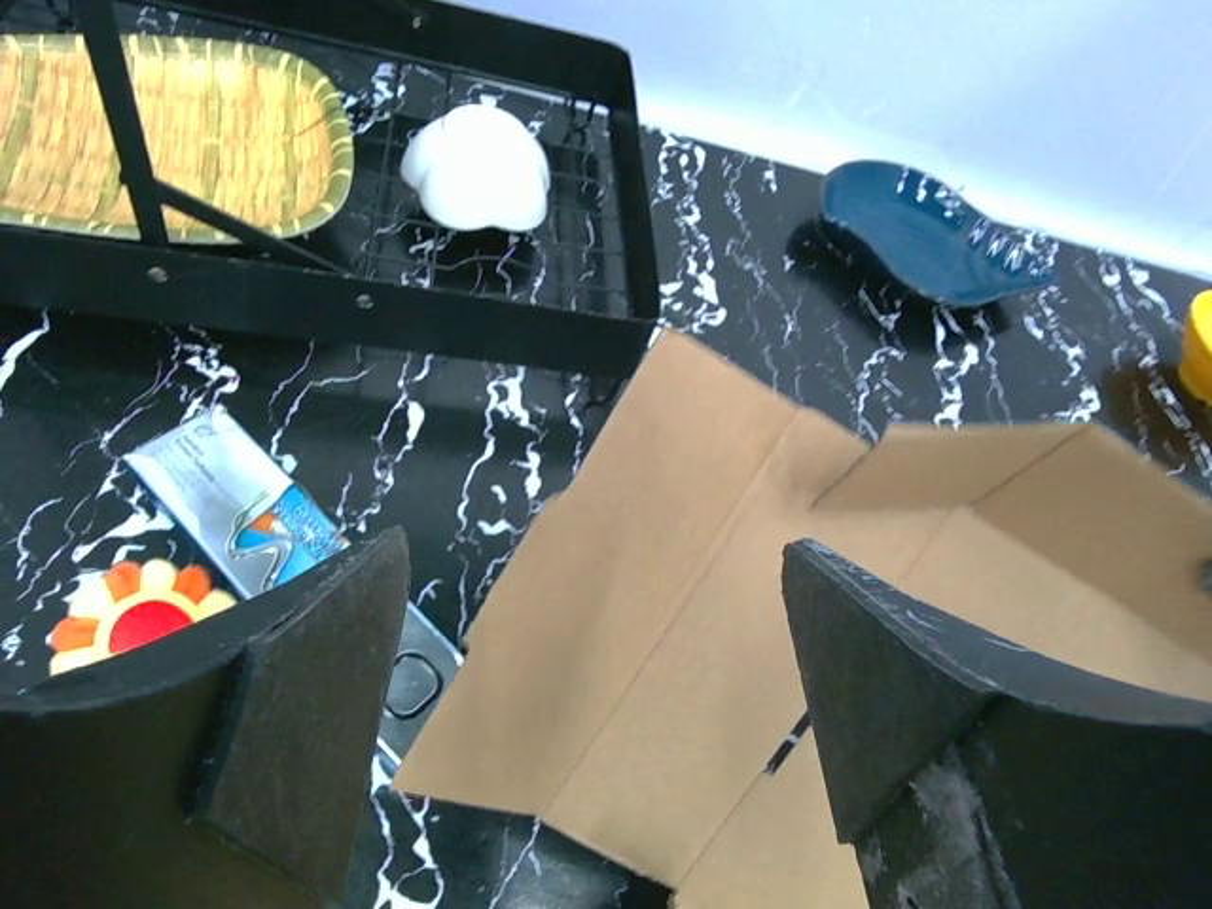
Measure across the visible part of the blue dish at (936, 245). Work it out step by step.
Real span ≈ 18.9 cm
Edge pixels: (824, 183), (1030, 291)
Span in pixels = √((1030 − 824)² + (291 − 183)²) = 233 px
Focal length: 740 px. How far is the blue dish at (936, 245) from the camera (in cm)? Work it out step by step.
Distance from the camera = focal length × real span ÷ span in pixels = 740 × 18.9 ÷ 233 = 60.0 cm
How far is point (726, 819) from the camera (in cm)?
27.7
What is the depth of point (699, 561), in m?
0.254
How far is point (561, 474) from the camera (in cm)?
41.7
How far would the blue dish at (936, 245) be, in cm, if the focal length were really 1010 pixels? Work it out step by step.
Distance from the camera = focal length × real span ÷ span in pixels = 1010 × 18.9 ÷ 233 = 81.9 cm
